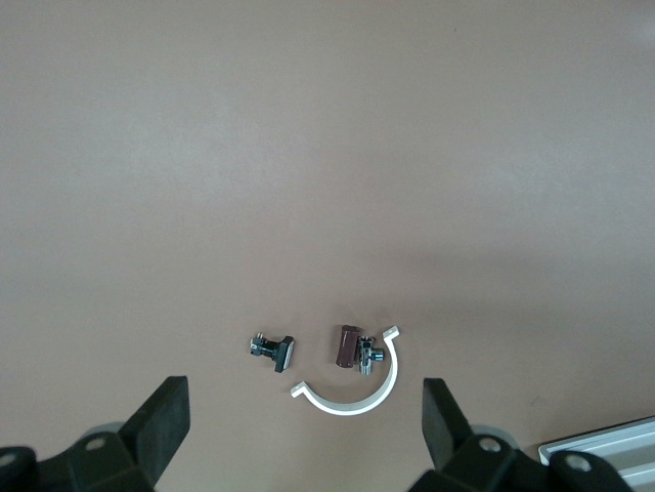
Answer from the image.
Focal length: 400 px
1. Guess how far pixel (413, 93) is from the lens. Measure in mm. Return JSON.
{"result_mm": 590}
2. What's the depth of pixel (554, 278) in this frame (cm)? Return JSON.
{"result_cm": 63.1}
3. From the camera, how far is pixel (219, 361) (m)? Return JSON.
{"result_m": 0.642}
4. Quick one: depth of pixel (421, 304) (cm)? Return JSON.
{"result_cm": 63.4}
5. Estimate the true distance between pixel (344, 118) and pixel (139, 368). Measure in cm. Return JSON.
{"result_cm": 51.4}
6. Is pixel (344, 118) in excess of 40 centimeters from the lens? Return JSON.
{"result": true}
